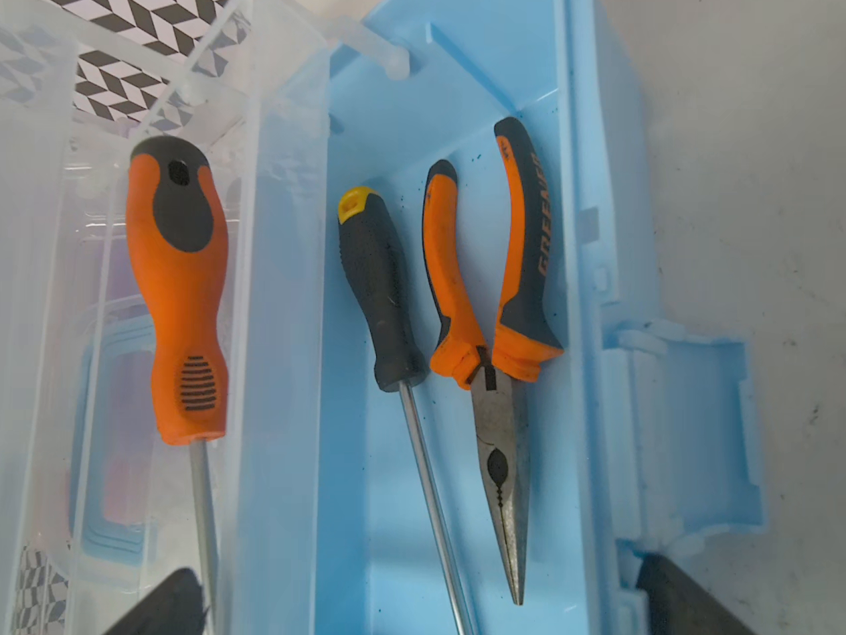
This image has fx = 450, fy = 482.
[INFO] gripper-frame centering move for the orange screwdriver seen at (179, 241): Left by 59 millimeters / up by 51 millimeters
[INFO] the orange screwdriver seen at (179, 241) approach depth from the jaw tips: 63 millimeters
